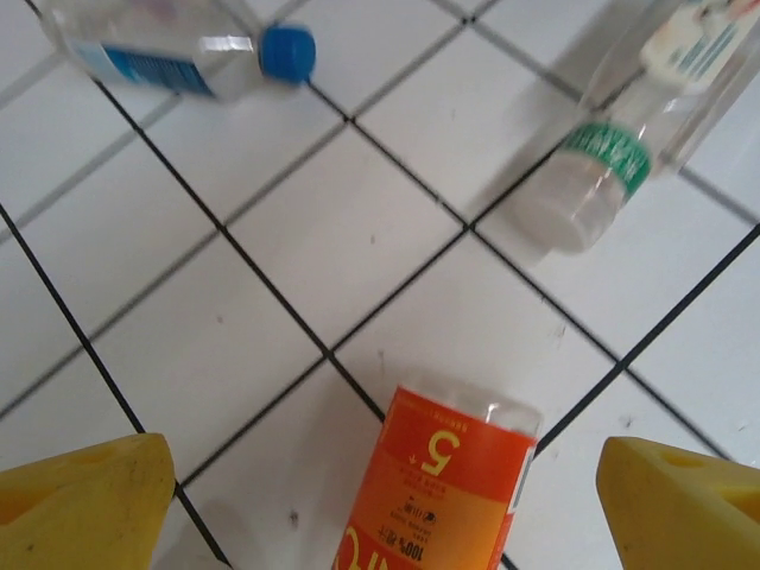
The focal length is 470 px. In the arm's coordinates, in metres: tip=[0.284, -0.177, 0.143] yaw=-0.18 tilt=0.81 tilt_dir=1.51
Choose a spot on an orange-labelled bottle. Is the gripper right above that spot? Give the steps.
Orange-labelled bottle: pixel (445, 481)
Going straight down, the gripper lands at: (411, 456)
Offset right in the image ≈ 0.013 m
Offset up in the image ≈ -0.008 m
Image right, in the arm's axes = (cos(yaw), sin(yaw)) = (cos(-0.18), sin(-0.18)) = (0.984, -0.179)
Image up, in the arm's axes = (-sin(yaw), cos(yaw)) = (0.179, 0.984)
Move = offset right × image right + offset up × image up = 0.013 × (0.984, -0.179) + (-0.008) × (0.179, 0.984) = (0.011, -0.010) m
Target = tip + move = (0.284, -0.177) + (0.011, -0.010) = (0.295, -0.187) m
Distance to move = √(0.011² + (-0.010)²) = 0.015 m
Lined up (within 0.02 m)? 0.015 < 0.02, so yes
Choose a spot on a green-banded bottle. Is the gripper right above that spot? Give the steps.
Green-banded bottle: pixel (618, 156)
Going straight down, the gripper lands at: (411, 456)
Offset right in the image ≈ 0.091 m
Offset up in the image ≈ 0.120 m
Image right, in the arm's axes = (cos(yaw), sin(yaw)) = (cos(-0.18), sin(-0.18)) = (0.984, -0.179)
Image up, in the arm's axes = (-sin(yaw), cos(yaw)) = (0.179, 0.984)
Move = offset right × image right + offset up × image up = 0.091 × (0.984, -0.179) + 0.120 × (0.179, 0.984) = (0.111, 0.102) m
Target = tip + move = (0.284, -0.177) + (0.111, 0.102) = (0.395, -0.075) m
Distance to move = √(0.111² + 0.102²) = 0.151 m
Lined up (within 0.02 m)? 0.151 ≥ 0.02, so no
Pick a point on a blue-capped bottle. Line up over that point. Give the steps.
Blue-capped bottle: pixel (168, 40)
Going straight down, the gripper lands at: (411, 456)
Offset right in the image ≈ -0.134 m
Offset up in the image ≈ 0.224 m
Image right, in the arm's axes = (cos(yaw), sin(yaw)) = (cos(-0.18), sin(-0.18)) = (0.984, -0.179)
Image up, in the arm's axes = (-sin(yaw), cos(yaw)) = (0.179, 0.984)
Move = offset right × image right + offset up × image up = -0.134 × (0.984, -0.179) + 0.224 × (0.179, 0.984) = (-0.092, 0.244) m
Target = tip + move = (0.284, -0.177) + (-0.092, 0.244) = (0.192, 0.067) m
Distance to move = √((-0.092)² + 0.244²) = 0.261 m
Lined up already (within 0.02 m)? 0.261 ≥ 0.02, so no
